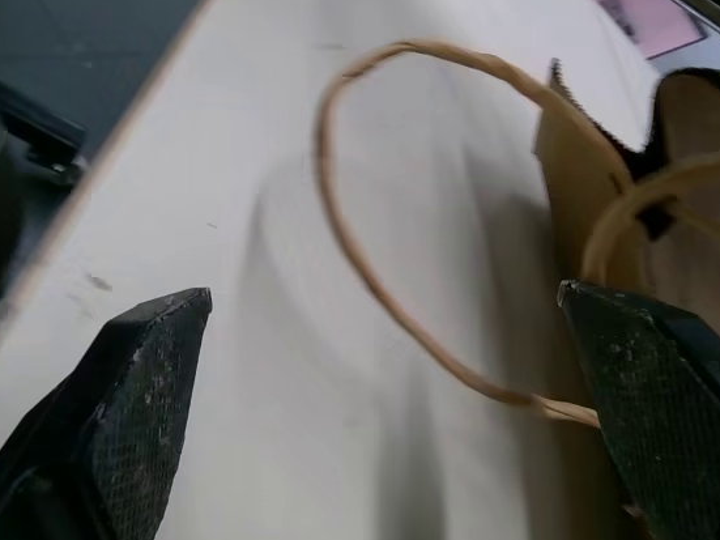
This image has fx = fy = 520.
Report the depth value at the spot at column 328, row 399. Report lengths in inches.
5.1 in.
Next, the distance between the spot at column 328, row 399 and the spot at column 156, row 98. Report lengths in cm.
9.0 cm.
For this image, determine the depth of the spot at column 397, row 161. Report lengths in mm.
201 mm.
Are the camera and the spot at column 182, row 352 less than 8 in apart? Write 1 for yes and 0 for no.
1
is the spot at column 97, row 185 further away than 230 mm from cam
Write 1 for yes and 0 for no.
0
